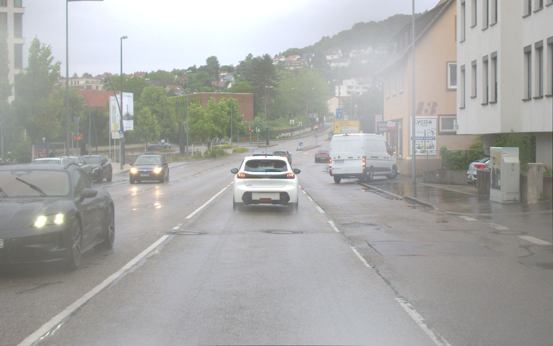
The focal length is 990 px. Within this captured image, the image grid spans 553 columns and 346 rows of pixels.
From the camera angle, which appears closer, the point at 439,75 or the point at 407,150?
the point at 439,75

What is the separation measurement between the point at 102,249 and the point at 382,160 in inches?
1440

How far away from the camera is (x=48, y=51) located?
60.6 m

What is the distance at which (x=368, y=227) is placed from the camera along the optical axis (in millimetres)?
20084

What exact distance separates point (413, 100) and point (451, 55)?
11.4 ft

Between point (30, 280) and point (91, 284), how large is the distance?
1.10m

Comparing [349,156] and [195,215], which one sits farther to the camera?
[349,156]

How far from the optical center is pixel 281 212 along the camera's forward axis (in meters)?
24.7

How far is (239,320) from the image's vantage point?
29.6 ft

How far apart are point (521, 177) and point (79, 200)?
1741 cm

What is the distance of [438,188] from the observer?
57.3 m

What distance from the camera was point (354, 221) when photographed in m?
21.9

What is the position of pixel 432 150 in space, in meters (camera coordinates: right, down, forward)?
(9.15, -1.09, 57.36)

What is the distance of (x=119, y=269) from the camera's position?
13029 millimetres

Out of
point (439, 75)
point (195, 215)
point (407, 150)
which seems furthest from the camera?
point (407, 150)

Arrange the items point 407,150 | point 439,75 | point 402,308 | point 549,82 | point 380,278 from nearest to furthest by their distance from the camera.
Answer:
point 402,308 < point 380,278 < point 549,82 < point 439,75 < point 407,150

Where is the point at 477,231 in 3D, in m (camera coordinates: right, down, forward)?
(3.85, 1.18, 18.74)

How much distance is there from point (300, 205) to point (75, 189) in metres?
12.0

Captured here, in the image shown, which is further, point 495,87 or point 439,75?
point 439,75

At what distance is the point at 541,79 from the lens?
3231 cm

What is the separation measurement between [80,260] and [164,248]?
3.01 meters

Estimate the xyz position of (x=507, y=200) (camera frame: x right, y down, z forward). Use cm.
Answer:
(664, 88, 2807)

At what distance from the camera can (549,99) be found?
3144 cm
